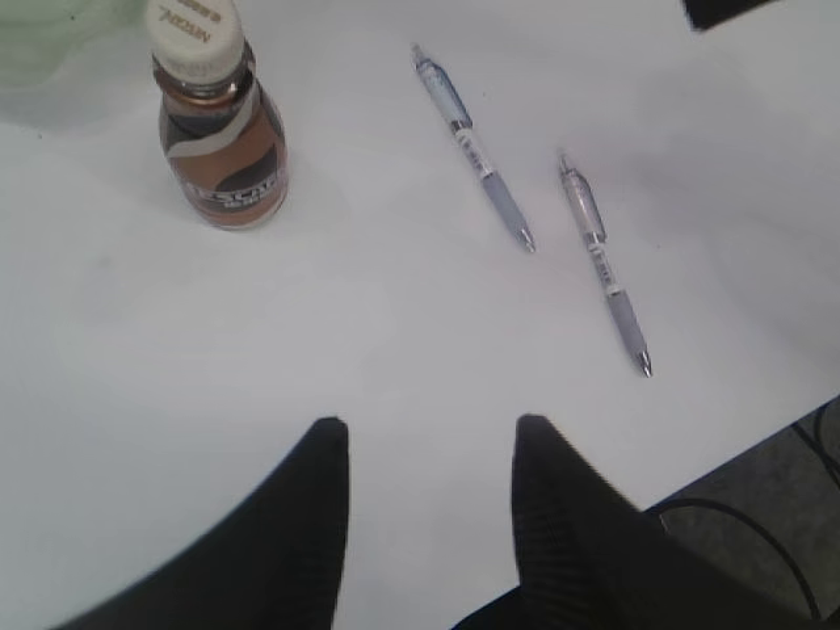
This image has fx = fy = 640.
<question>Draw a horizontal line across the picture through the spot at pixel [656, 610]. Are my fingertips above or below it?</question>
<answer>The fingertips appear above the spot at pixel [656, 610] in the picture.</answer>
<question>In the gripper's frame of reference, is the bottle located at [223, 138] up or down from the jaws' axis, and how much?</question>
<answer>Should be 3.5 centimetres up.</answer>
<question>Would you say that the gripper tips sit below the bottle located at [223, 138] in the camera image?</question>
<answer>Yes.</answer>
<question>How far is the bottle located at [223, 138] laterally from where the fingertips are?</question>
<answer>From here, 8.8 centimetres to the left.</answer>
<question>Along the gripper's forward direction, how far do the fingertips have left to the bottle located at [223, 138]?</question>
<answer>18.1 centimetres along the approach axis.</answer>
